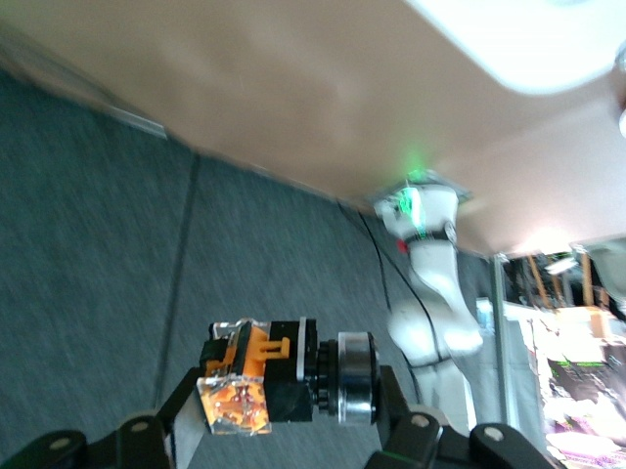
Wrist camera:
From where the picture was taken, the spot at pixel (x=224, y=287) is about 84.0 cm away.
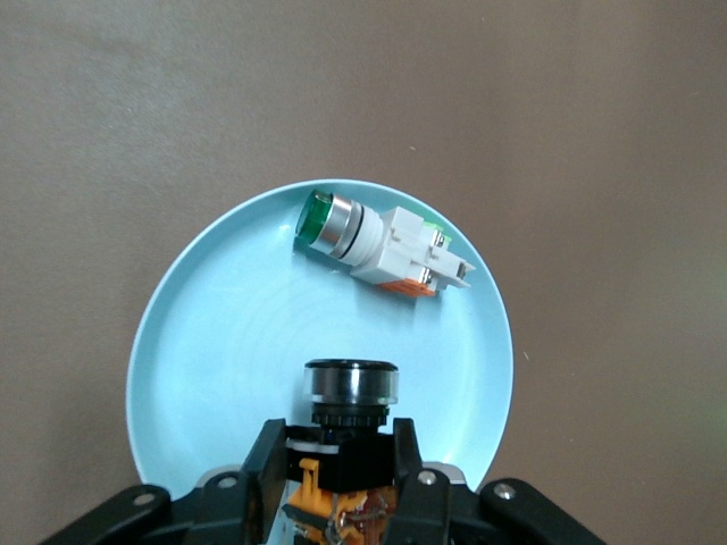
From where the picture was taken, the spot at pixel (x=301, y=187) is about 19.5 cm away.
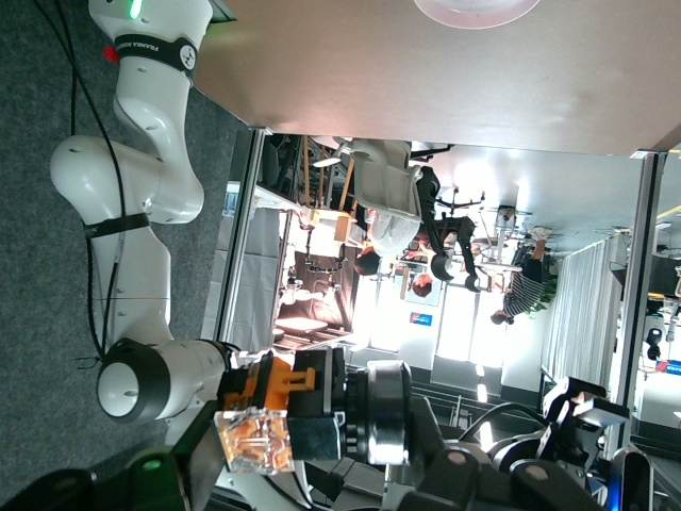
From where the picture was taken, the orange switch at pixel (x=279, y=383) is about 14.1 cm away.
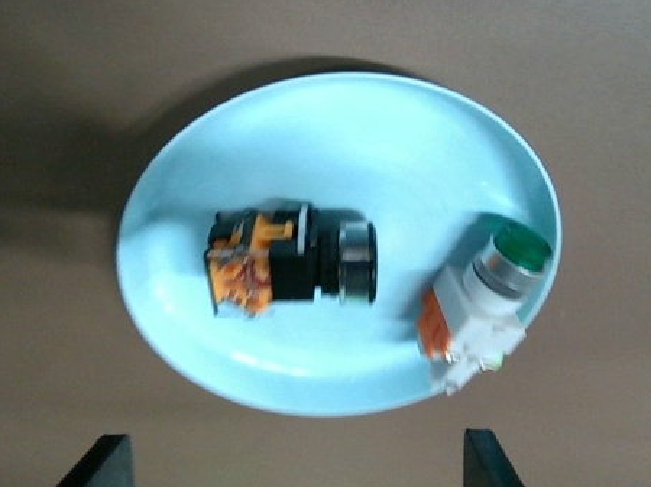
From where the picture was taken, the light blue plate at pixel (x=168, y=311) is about 25.8 cm away.
